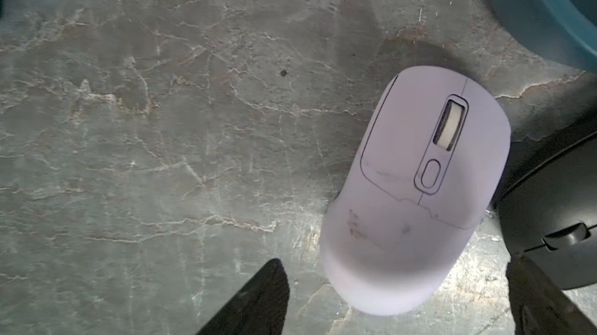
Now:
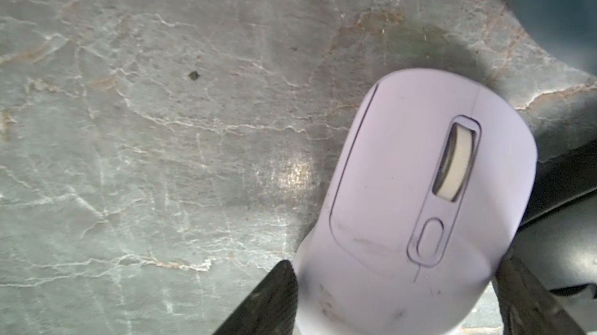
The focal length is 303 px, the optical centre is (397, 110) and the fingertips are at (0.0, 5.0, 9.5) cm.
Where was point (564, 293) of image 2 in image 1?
[559, 234]
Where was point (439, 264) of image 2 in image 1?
[437, 192]
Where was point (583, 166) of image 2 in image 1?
[566, 137]
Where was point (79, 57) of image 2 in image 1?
[210, 61]
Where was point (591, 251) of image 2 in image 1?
[574, 195]
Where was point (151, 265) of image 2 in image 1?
[230, 225]
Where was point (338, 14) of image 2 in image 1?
[383, 30]
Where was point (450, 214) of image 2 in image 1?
[445, 158]
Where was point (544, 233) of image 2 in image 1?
[535, 184]
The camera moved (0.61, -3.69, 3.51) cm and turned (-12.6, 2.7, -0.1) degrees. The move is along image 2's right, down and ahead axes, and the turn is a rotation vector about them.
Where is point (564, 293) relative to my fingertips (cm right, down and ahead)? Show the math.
Same point in image 1: (559, 234)
Lens distortion: small
Corrected for the turn = (559, 234) rotated by (12.6, -2.7, 0.1) degrees = (532, 160)
Shift in y = 160 − 293 = -133 px
Pixels from centre = 160 − 110 = 50 px
Depth = (focal length × move down − pixels from centre × move ahead) ÷ shift = (303 × (-3.69) − 50 × 3.51) ÷ (-133) = (-1118.07 − 175.5) ÷ (-133) = -1293.57 ÷ (-133) = 9.7 cm
Right of the camera ≈ 5.4 cm
Down from the camera ≈ 5.5 cm
From the fingertips = (right, down, depth) − fingertips = (5.4, 5.5, 9.7) − (0.0, 5.0, 9.5) = (5.4, 0.5, 0.2) cm
Would closing now pinch that exact spot? no
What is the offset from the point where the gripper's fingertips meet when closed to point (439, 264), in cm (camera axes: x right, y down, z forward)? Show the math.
Same point in image 1: (437, 192)
Lens distortion: small
Corrected for the turn = (437, 192) rotated by (12.6, -2.7, 0.1) degrees = (421, 123)
Shift in y = 123 − 264 = -141 px
Pixels from centre = 123 − 110 = 13 px
Depth = (focal length × move down − pixels from centre × move ahead) ÷ shift = (303 × (-3.69) − 13 × 3.51) ÷ (-141) = (-1118.07 − 45.63) ÷ (-141) = -1163.7 ÷ (-141) = 8.3 cm
Right of the camera ≈ 1.1 cm
Down from the camera ≈ 4.0 cm
From the fingertips = (right, down, depth) − fingertips = (1.1, 4.0, 8.3) − (0.0, 5.0, 9.5) = (1.1, -1.0, -1.2) cm
Would closing now pinch that exact spot? maybe
